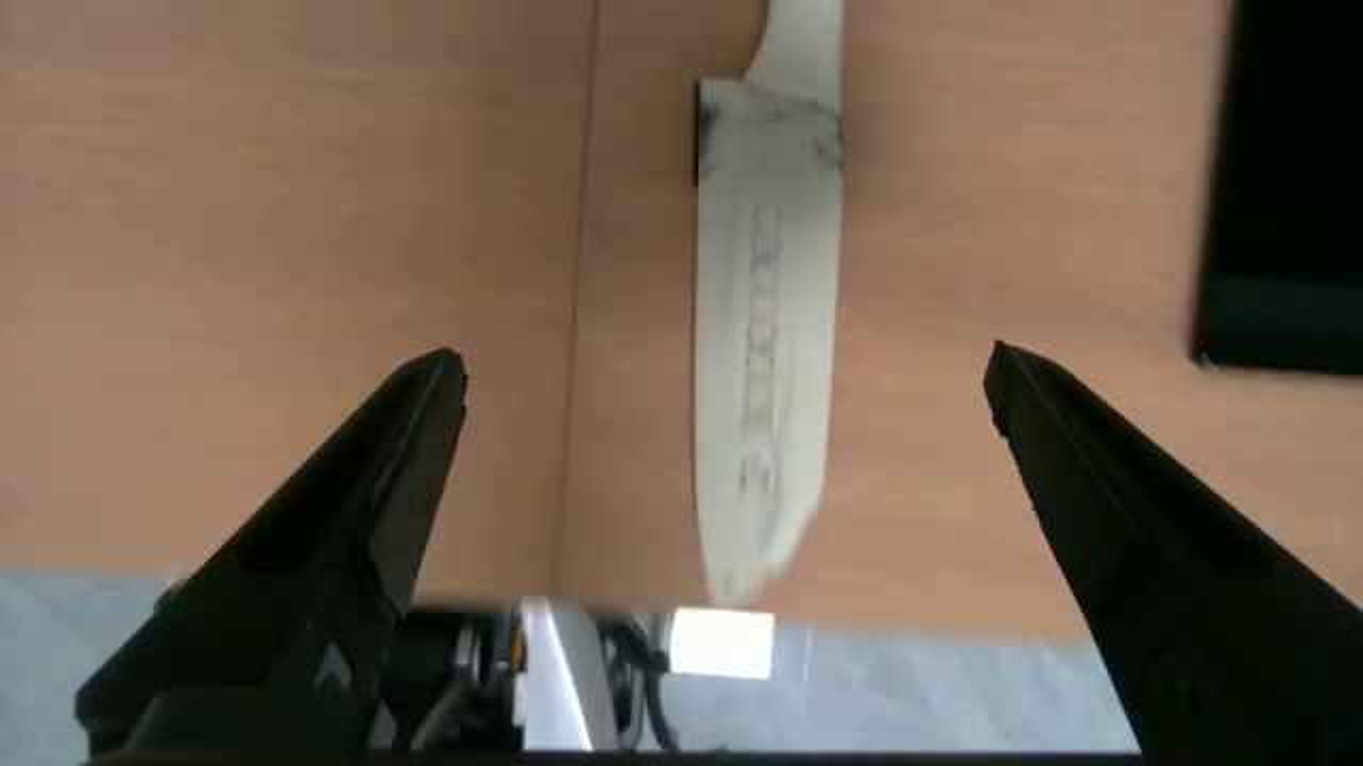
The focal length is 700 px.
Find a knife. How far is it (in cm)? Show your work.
Pixel: (763, 320)
Edges: (697, 302), (835, 303)
Span in the image = sqrt((835 - 697)**2 + (303 - 302)**2) = 138 px
True span ~ 4.3 cm
Distance from the camera = focal length * true span / span in the image = 700 * 4.3 / 138 = 21.8 cm
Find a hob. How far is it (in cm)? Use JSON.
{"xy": [1278, 192], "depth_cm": 22.0}
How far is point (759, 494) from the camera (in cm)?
21.7
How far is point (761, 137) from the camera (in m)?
0.205
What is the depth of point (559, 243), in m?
0.219
